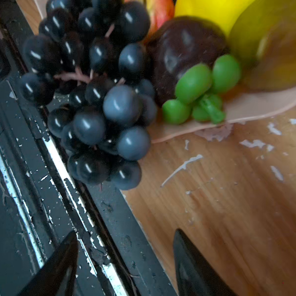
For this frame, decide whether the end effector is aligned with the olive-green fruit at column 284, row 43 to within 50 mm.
No.
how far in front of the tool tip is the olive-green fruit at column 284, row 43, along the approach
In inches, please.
Moving straight along its axis, the tool tip reaches the level of the olive-green fruit at column 284, row 43 after 1.2 in.
